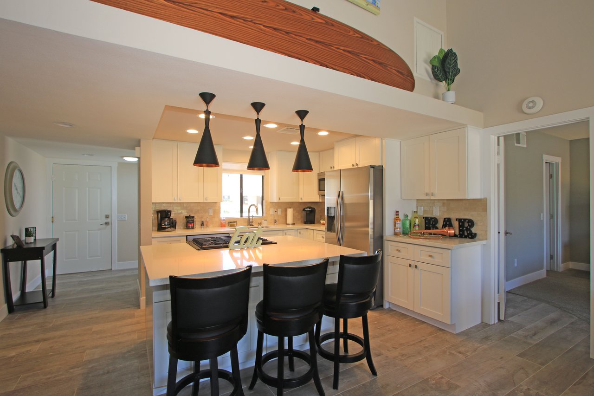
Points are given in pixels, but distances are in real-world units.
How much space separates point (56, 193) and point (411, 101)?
20.5 ft

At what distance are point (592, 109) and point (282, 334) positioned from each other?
3129 millimetres

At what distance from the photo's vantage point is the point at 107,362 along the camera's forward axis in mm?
2514

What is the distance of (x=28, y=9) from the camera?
1.30m

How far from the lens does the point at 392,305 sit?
3732 millimetres

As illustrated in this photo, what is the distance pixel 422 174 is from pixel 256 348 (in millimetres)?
2708

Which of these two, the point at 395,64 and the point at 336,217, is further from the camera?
the point at 336,217

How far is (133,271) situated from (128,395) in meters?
4.31

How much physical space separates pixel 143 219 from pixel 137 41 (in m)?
2.87

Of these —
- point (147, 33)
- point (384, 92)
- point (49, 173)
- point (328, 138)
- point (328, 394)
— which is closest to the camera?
point (147, 33)

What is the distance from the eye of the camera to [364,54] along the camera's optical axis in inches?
101

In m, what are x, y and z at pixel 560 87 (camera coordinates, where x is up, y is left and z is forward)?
(1.01, -2.42, 2.72)

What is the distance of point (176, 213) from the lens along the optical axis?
4875 millimetres

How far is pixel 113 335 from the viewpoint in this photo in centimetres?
303

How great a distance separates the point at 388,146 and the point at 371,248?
1295mm

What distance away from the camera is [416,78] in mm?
3145

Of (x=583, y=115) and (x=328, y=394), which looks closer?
(x=328, y=394)

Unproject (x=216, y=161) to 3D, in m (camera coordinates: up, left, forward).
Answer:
(0.29, 0.64, 2.33)

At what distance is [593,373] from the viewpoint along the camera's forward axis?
90.6 inches

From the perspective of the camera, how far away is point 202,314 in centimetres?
159

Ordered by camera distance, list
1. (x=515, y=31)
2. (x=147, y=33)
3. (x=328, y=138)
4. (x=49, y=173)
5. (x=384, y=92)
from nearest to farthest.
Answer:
(x=147, y=33) → (x=384, y=92) → (x=515, y=31) → (x=328, y=138) → (x=49, y=173)

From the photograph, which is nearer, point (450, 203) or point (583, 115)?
point (583, 115)

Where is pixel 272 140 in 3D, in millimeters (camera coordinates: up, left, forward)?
(896, 379, 4613)
